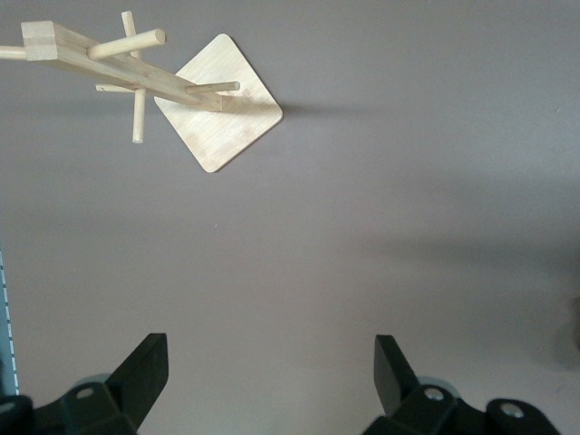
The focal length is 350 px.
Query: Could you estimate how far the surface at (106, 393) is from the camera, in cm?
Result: approx. 10.5 centimeters
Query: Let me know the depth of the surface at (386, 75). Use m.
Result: approx. 0.520 meters
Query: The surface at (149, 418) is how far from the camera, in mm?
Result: approx. 707 millimeters
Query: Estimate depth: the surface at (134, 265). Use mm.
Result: approx. 647 millimeters
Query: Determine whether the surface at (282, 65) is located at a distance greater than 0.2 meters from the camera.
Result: yep
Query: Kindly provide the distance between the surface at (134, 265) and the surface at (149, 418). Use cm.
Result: approx. 32.3 centimeters
